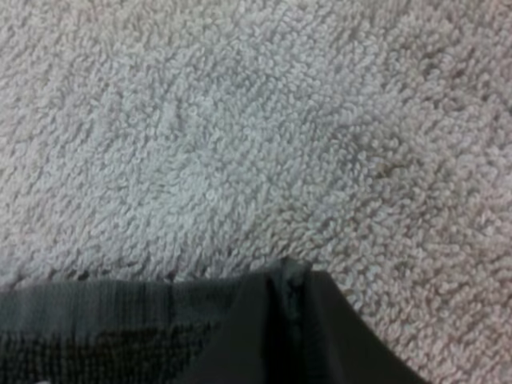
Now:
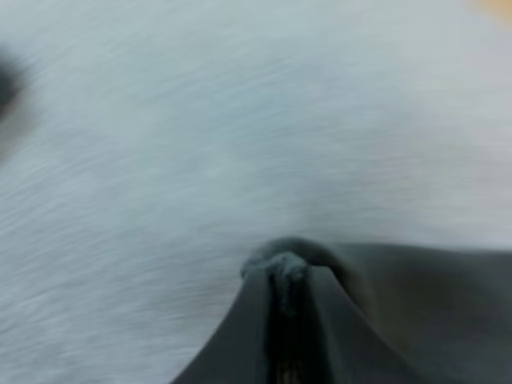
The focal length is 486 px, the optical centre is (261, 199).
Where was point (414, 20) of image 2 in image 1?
out of view
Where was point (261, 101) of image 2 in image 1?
out of view
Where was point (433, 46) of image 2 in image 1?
out of view
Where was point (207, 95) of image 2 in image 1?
out of view
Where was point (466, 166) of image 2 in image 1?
out of view
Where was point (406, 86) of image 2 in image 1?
out of view
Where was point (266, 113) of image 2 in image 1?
out of view
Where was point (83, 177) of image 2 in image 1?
out of view
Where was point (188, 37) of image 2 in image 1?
out of view
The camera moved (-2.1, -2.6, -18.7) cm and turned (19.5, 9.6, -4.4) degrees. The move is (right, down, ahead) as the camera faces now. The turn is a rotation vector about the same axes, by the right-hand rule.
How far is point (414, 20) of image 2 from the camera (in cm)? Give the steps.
In image 1: out of view, so can't triangulate
Estimated depth: about 36.1 cm
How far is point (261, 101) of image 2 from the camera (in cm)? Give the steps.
In image 1: out of view, so can't triangulate
Estimated depth: about 33.0 cm
